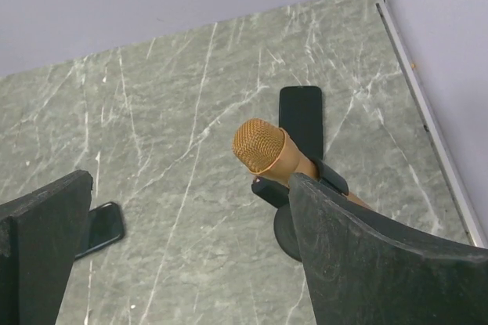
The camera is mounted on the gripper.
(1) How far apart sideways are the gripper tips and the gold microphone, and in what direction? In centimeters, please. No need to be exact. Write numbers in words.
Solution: right six centimetres
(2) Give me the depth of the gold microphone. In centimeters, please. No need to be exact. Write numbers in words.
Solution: twenty-nine centimetres
